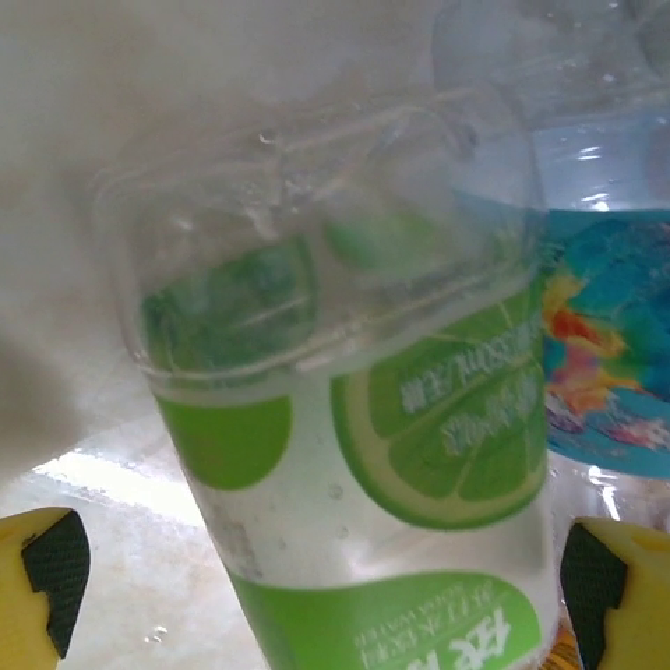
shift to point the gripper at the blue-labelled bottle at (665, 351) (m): right 0.050, up 0.036
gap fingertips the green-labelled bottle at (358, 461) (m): 0.034
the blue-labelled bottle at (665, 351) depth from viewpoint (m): 0.079
